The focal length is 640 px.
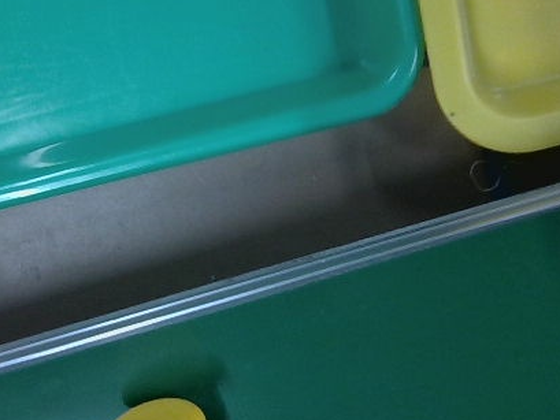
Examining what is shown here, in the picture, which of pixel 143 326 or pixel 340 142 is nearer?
pixel 143 326

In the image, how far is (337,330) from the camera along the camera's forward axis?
235 mm

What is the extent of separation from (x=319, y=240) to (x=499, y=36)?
118 mm

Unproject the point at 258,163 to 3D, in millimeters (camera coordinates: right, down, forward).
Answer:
(-10, -21, 290)

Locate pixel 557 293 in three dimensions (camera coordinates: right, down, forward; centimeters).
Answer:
(10.2, 3.1, 23.5)

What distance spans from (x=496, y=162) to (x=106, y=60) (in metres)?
0.179

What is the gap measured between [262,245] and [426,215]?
0.253 ft

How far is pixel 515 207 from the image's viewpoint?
0.237 meters

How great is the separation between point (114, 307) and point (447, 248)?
160 mm

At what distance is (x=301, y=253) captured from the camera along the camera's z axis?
11.77 inches

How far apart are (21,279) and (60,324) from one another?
0.094 ft

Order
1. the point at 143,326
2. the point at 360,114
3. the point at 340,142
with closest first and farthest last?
the point at 143,326
the point at 360,114
the point at 340,142

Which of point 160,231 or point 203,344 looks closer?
point 203,344

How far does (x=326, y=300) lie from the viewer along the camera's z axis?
0.764 ft

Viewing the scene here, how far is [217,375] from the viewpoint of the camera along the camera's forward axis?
23.8cm

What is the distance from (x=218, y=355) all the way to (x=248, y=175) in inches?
3.53

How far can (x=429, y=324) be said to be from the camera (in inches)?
9.29

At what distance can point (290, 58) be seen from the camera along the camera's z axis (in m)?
0.280

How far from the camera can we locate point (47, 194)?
0.870 feet

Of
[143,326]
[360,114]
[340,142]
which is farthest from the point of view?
[340,142]

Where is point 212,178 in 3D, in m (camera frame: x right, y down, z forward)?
(-0.031, -0.014, 0.291)

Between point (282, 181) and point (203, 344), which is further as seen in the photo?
point (282, 181)

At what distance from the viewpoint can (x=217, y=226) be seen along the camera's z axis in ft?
0.969
